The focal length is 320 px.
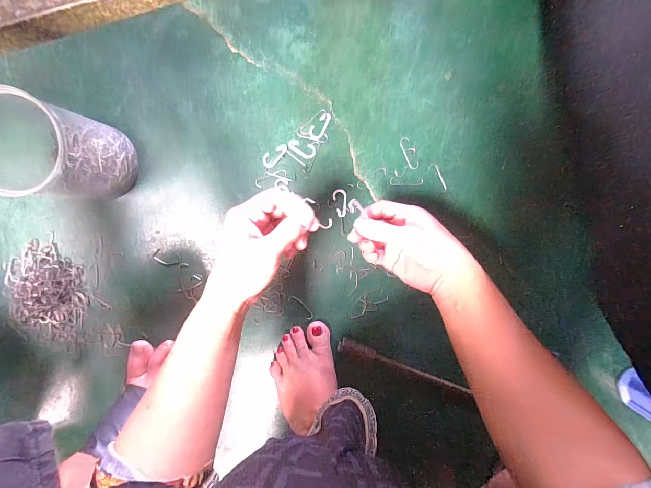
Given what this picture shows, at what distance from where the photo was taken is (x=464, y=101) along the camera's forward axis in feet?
1.361

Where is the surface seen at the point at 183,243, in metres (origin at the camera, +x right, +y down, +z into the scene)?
(-0.194, -0.001, 0.439)

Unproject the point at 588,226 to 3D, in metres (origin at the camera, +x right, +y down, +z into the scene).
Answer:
(0.289, -0.019, 0.352)

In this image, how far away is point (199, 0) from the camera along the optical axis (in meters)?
0.409

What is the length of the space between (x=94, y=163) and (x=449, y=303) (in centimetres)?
44.0

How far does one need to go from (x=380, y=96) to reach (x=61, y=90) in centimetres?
41.3

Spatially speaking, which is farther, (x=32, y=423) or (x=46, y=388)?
(x=46, y=388)

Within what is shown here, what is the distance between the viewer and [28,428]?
0.305m

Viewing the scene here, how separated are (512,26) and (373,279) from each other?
0.362 meters

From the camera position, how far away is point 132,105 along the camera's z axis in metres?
0.426

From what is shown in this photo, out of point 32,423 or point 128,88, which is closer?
point 32,423

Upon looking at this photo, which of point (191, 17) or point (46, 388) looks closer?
point (191, 17)

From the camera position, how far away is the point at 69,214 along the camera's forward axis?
434mm

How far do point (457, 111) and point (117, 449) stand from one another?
1.628 feet

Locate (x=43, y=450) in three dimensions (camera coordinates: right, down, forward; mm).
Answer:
(-265, 194, 302)

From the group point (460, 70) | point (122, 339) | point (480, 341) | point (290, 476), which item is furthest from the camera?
point (122, 339)

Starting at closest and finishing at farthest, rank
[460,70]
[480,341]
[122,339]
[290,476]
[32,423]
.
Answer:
[290,476]
[480,341]
[32,423]
[460,70]
[122,339]

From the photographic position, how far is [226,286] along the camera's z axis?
0.899 ft

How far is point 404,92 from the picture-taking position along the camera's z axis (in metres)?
0.415

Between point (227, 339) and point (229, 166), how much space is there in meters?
0.246

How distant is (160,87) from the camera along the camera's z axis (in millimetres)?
425

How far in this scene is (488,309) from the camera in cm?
28.4

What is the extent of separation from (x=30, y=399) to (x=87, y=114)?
411 mm
